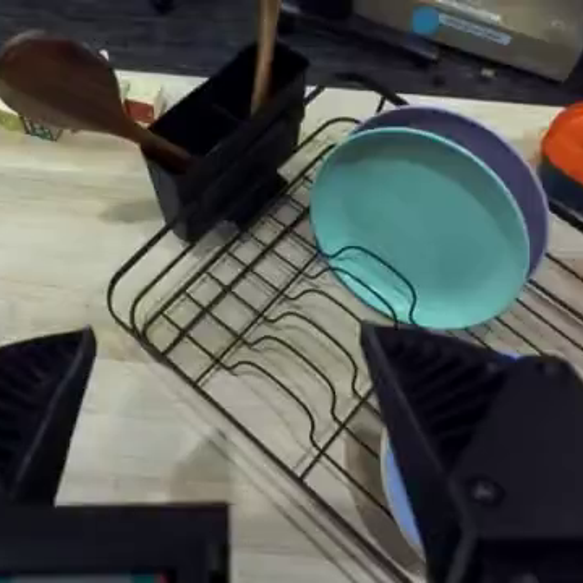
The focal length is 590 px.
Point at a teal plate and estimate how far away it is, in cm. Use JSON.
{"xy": [412, 203], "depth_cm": 45.8}
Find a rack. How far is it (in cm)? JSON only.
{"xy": [232, 302], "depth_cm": 51.9}
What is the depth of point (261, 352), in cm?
50.3
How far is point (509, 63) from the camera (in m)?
1.780
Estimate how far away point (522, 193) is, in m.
0.403
